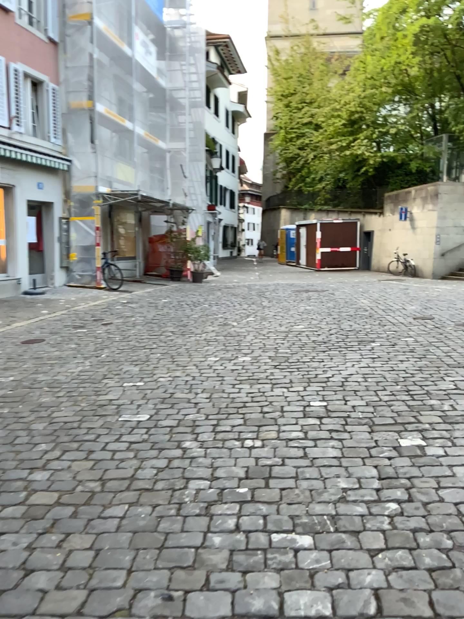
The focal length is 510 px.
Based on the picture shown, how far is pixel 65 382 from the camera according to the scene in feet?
15.8

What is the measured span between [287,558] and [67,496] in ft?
4.12

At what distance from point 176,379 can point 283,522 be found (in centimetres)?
259

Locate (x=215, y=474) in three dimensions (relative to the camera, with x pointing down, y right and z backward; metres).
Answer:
(0.93, -0.10, -2.87)

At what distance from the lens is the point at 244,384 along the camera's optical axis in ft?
15.1

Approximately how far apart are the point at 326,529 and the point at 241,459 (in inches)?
33.1

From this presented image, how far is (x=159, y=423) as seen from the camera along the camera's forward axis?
3703mm

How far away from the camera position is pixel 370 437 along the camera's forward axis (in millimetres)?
3262

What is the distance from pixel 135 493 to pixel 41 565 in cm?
63

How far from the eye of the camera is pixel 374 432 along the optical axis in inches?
131

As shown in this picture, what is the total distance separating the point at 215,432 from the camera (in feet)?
11.4

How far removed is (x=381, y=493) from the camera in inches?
101

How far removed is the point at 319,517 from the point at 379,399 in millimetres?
1784

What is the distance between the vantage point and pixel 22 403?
4.25 meters

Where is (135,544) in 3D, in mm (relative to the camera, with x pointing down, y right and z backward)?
(1040, -430, -2254)

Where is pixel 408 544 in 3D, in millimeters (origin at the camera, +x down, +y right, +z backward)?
(998, 741, -2162)

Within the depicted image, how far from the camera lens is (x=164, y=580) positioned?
2004mm
